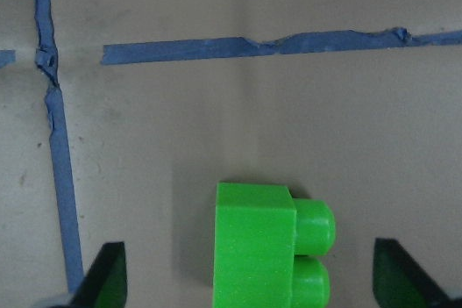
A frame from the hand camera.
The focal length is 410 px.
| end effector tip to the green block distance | 3.1 centimetres |
